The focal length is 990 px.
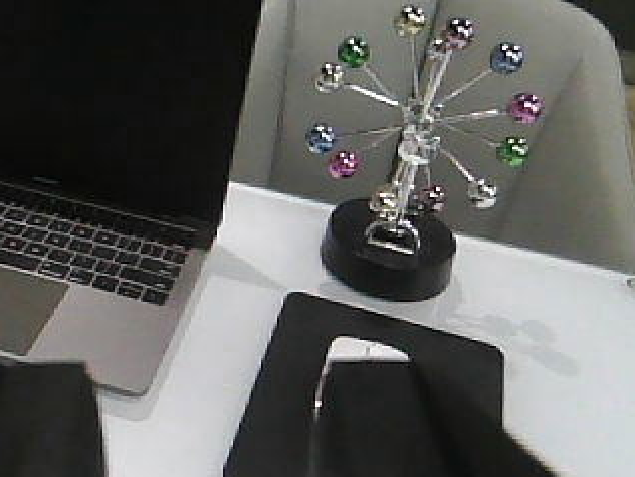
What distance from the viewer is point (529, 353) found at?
2.510ft

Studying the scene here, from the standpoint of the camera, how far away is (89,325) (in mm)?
672

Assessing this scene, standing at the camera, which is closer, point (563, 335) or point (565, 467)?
point (565, 467)

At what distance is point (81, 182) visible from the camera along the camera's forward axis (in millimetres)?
801

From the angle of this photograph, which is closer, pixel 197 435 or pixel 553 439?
pixel 197 435

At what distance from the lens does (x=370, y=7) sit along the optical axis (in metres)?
1.019

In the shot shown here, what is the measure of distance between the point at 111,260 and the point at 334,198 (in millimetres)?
375

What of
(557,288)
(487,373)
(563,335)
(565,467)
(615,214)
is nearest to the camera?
(565,467)

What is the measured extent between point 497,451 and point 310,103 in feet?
3.080

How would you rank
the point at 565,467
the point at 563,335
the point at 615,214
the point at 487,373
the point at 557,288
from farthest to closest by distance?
the point at 615,214
the point at 557,288
the point at 563,335
the point at 487,373
the point at 565,467

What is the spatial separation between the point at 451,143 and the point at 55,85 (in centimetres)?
41.6

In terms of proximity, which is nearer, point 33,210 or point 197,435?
point 197,435

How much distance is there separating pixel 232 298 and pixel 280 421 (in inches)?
5.17

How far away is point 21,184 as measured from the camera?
31.56 inches

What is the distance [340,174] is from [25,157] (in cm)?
26.0

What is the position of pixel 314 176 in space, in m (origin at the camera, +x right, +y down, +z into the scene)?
(-0.003, -0.065, 1.042)

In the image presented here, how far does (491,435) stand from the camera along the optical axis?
3.84 inches

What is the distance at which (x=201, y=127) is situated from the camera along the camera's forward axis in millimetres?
770

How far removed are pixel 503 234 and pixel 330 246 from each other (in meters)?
0.262

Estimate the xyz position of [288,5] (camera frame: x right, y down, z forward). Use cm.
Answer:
(-2.9, -23.6, 99.5)

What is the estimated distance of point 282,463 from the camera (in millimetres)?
616

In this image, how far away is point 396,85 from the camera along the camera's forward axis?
3.410 feet

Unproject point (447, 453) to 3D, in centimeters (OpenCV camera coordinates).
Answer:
(1.2, 2.0, 9.8)
